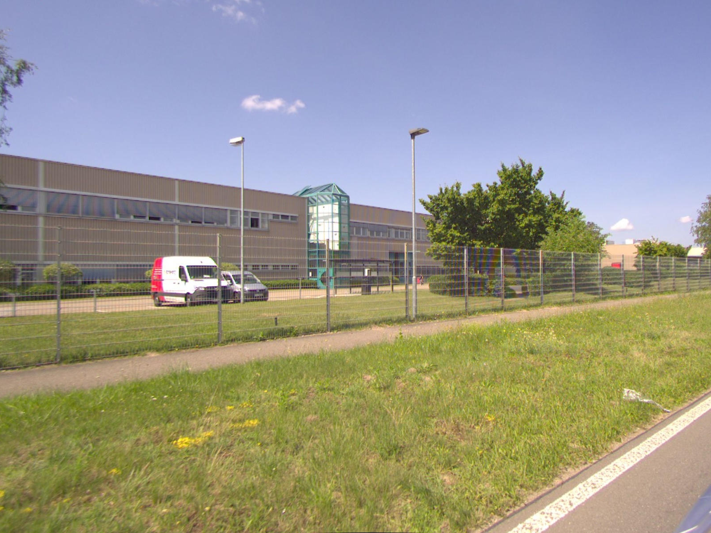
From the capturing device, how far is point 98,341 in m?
8.11

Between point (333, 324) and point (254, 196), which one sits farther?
point (254, 196)

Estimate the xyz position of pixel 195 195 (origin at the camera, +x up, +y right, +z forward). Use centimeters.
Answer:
(645, -1507, 4237)

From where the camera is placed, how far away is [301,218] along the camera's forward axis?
5077cm

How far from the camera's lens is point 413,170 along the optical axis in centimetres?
1205

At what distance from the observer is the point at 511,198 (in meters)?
27.5

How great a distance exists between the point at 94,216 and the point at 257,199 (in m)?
15.2

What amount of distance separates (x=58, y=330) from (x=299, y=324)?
14.6 feet

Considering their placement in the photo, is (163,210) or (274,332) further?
(163,210)

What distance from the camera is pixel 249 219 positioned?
4618 centimetres

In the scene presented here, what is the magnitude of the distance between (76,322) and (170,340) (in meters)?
2.01

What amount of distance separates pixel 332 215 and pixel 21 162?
2751 cm

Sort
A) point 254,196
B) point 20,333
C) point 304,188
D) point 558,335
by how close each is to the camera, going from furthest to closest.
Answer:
point 304,188, point 254,196, point 558,335, point 20,333

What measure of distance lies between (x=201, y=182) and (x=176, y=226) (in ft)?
15.8

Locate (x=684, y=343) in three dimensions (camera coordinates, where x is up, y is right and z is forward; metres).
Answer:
(-1.40, 6.22, 8.10)

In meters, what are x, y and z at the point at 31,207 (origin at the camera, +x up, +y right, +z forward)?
(4.84, -27.29, 38.34)

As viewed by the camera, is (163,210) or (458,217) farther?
(163,210)

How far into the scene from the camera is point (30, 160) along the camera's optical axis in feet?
111

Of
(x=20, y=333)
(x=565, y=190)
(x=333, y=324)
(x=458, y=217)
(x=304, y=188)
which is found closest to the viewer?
(x=20, y=333)

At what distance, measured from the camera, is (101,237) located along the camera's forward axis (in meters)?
36.9

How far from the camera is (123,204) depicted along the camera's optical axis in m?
38.0

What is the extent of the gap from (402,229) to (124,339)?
56.1 m

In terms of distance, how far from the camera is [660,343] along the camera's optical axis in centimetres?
816
